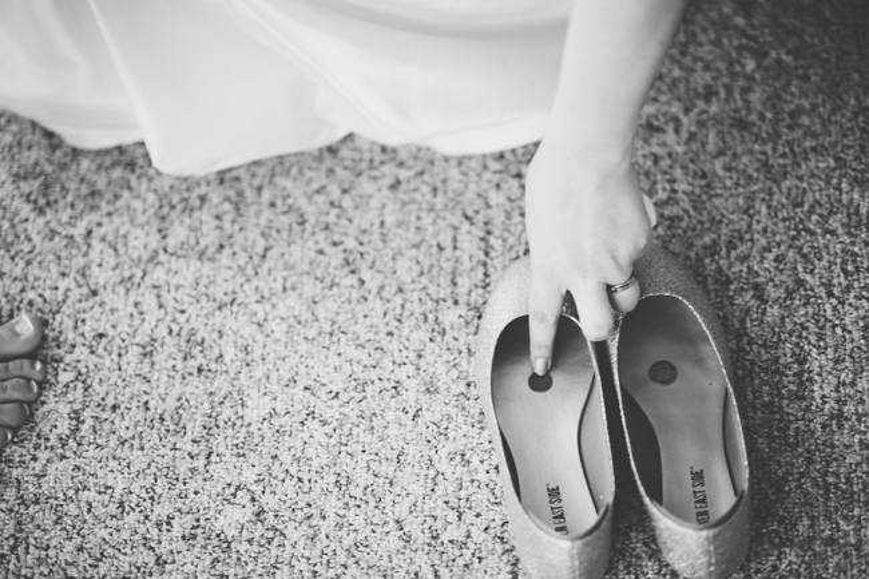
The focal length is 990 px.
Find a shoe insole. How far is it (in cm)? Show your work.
Pixel: (677, 408)
Endpoints: (653, 298), (706, 523)
Size in the image = √((706 - 653)² + (523 - 298)²) = 231 px
Real size ≈ 17.5 cm
Distance from the camera = focal length · real size / size in the image = 990 · 17.5 / 231 = 75.0 cm
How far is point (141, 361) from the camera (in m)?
0.857
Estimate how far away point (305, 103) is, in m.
0.838
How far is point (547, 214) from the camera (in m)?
0.631
